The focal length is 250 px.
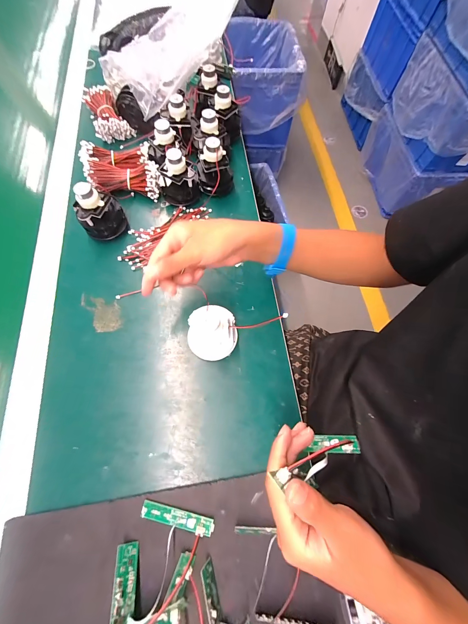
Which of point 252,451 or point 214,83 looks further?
point 214,83

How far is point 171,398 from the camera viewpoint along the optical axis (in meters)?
0.339

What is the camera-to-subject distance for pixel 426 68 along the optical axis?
1.033 m

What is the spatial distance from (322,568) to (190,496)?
169mm

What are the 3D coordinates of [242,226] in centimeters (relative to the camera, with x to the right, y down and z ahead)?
(1.0, -10.2, 29.4)

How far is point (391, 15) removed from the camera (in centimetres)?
123.1

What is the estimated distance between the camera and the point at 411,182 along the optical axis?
3.930 feet

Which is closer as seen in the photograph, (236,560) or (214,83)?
(236,560)

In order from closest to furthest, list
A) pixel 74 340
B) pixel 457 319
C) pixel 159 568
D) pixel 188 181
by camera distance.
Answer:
pixel 457 319 → pixel 159 568 → pixel 74 340 → pixel 188 181

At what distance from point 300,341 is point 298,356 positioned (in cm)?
3.7

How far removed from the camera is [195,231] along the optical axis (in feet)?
0.931

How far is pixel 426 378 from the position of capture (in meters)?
0.259

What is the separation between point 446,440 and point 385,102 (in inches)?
72.62

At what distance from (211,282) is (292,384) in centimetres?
20.1

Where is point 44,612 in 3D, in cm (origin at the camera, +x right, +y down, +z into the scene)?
(-19.7, 31.2, 25.7)

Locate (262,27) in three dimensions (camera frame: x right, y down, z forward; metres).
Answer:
(0.126, -1.248, 1.086)

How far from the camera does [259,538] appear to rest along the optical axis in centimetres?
28.5

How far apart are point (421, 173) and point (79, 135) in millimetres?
1392

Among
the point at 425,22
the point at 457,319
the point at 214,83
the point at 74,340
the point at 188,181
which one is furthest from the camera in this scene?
the point at 425,22

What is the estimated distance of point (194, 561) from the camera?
0.267m

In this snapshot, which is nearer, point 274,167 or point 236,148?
point 236,148

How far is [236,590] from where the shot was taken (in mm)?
268

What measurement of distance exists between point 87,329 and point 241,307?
0.232m
